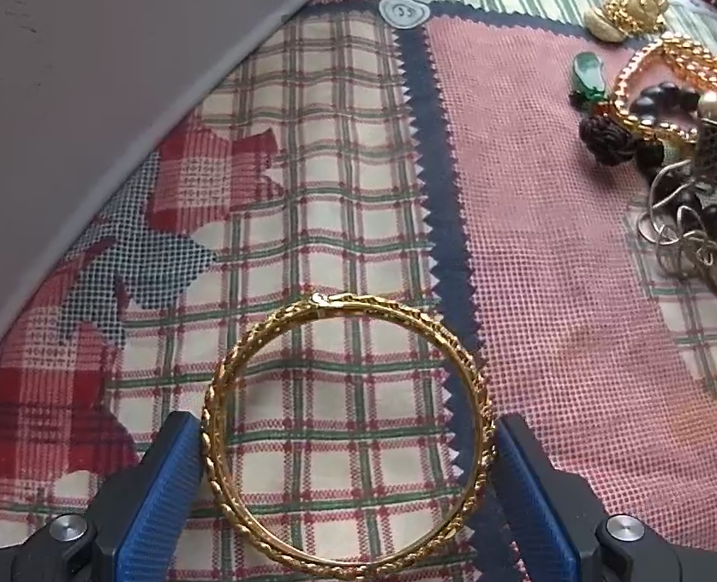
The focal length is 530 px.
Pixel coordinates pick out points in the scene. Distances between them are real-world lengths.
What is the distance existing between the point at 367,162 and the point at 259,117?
0.04m

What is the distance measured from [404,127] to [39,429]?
15.4cm

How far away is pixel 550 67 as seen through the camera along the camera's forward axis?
0.20 m

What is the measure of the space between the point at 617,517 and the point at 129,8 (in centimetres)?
16.3

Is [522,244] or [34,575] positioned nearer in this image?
[34,575]

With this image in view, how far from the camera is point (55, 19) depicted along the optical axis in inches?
3.89

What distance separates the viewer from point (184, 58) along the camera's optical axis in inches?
6.22

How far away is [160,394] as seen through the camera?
13.6 cm

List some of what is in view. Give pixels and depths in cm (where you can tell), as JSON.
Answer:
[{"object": "patchwork tablecloth", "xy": [606, 406], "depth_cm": 14.5}, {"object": "gold bangle", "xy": [349, 436]}]

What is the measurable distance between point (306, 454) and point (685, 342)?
13.2cm

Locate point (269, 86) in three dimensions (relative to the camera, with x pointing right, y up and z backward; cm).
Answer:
(-3.3, 7.6, -18.4)

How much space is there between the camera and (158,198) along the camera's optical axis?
16.1 centimetres

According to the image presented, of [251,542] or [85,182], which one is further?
[85,182]

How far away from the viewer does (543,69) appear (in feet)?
0.67

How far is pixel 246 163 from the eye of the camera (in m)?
0.17

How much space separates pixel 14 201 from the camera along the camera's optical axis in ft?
0.39

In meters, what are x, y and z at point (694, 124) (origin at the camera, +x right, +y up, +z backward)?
(0.157, 0.077, -0.202)

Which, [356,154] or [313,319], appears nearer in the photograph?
[313,319]
